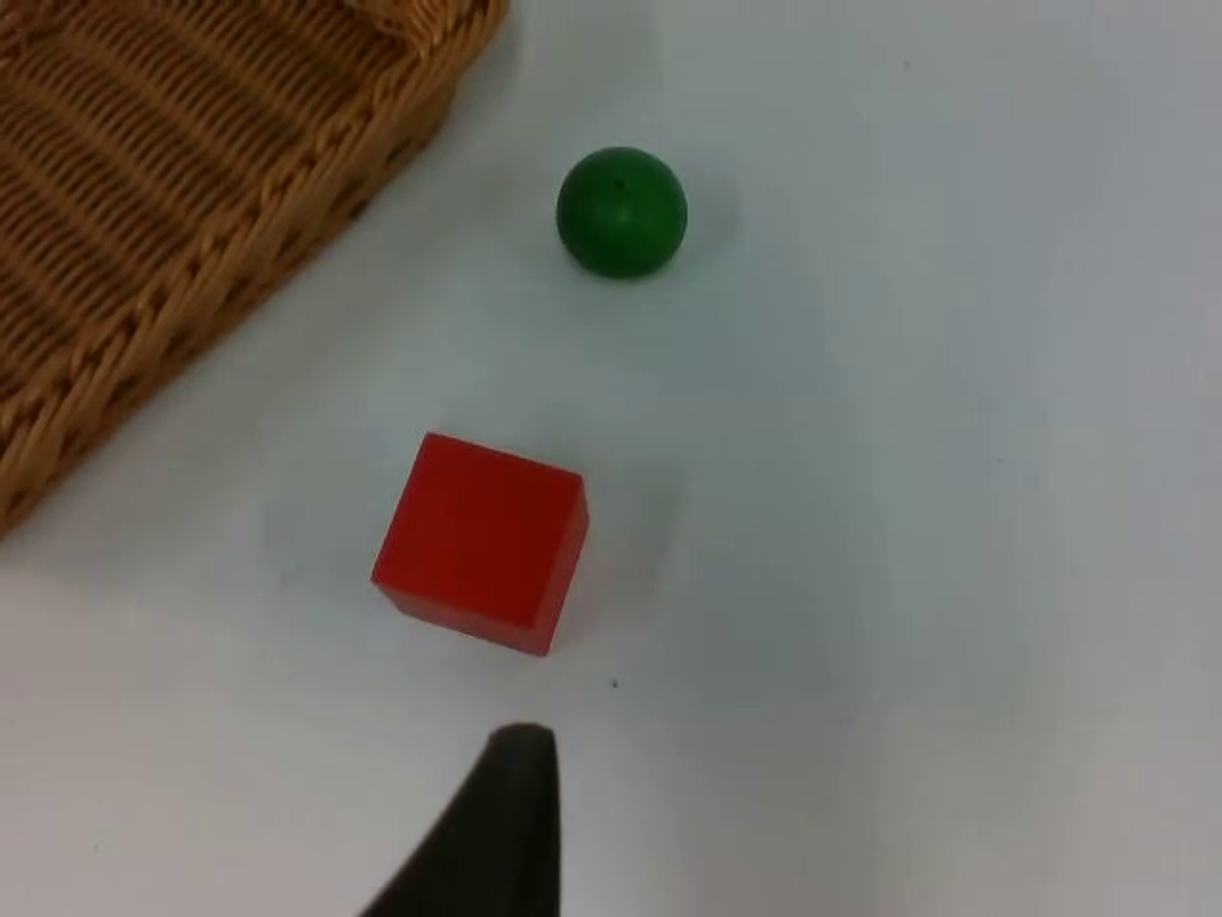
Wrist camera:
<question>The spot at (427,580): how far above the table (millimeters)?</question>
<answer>48 millimeters</answer>
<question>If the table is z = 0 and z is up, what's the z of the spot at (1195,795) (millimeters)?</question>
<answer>0 millimeters</answer>
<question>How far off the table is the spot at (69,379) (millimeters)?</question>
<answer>65 millimeters</answer>
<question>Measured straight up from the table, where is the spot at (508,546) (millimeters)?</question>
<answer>49 millimeters</answer>
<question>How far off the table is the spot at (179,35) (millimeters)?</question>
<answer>18 millimeters</answer>
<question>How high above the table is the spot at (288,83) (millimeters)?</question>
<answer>17 millimeters</answer>
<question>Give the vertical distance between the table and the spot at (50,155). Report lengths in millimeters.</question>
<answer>18 millimeters</answer>
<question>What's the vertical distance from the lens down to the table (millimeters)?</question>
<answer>371 millimeters</answer>
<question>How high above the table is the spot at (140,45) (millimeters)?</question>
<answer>18 millimeters</answer>
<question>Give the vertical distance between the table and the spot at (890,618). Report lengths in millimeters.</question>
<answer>0 millimeters</answer>
